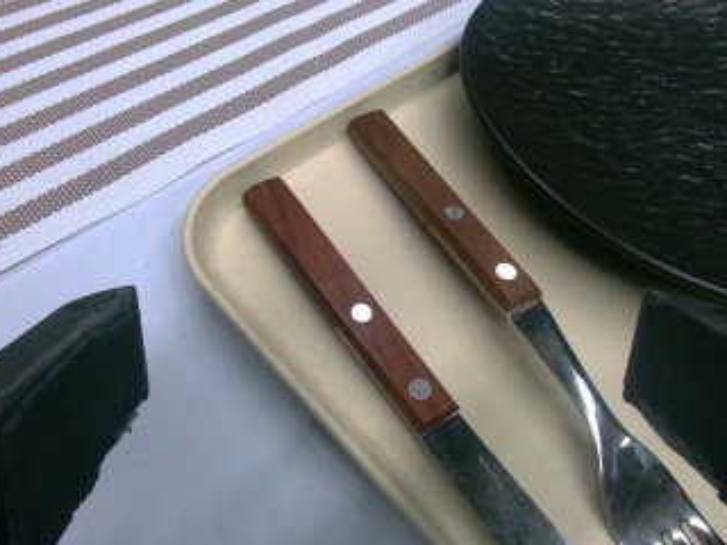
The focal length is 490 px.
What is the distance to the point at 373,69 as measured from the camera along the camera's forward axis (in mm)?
230

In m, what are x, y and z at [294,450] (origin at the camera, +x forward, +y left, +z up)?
(0.132, 0.019, -0.048)

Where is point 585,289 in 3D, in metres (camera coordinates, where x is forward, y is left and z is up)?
(0.167, -0.073, -0.006)

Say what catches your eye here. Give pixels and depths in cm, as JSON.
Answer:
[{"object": "wooden-handled steel knife", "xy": [360, 309], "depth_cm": 14.5}]

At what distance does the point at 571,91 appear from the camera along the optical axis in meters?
0.207

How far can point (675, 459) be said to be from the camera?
12.7 cm

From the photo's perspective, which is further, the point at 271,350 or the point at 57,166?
the point at 57,166

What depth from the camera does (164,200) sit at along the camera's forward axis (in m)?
0.176

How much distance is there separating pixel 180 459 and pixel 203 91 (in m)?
0.155

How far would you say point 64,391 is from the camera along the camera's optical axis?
0.209 ft

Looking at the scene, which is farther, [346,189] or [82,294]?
[346,189]

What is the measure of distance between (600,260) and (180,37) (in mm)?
211

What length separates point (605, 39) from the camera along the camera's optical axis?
23.2 centimetres

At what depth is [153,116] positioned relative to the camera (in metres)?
0.201

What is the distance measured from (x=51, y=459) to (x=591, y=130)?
202mm

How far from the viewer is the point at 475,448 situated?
13.0 centimetres

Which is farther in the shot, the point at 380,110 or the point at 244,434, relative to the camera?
the point at 380,110

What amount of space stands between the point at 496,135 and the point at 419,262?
0.052 m
